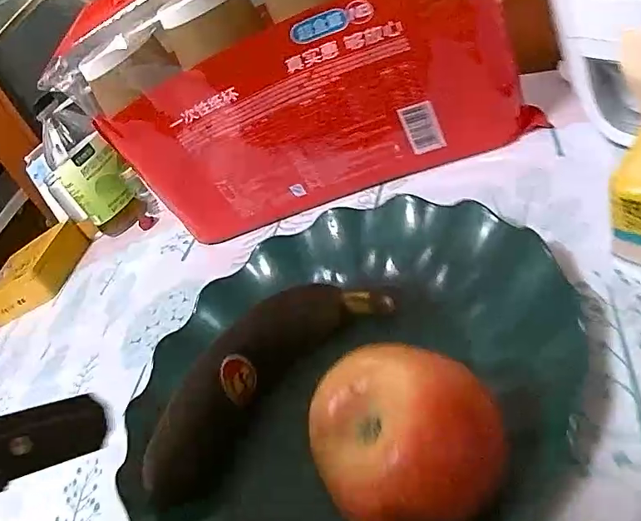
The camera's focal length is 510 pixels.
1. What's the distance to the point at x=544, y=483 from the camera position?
Approximately 14.0 cm
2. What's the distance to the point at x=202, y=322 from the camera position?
Approximately 31.4 cm
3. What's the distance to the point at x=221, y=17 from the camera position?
Approximately 29.5 cm
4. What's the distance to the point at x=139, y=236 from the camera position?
Approximately 55.0 cm
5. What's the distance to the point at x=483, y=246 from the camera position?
Approximately 25.2 cm
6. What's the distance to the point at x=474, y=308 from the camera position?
Approximately 23.5 cm
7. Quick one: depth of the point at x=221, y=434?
Approximately 23.9 cm
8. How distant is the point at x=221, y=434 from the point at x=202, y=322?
Approximately 9.2 cm
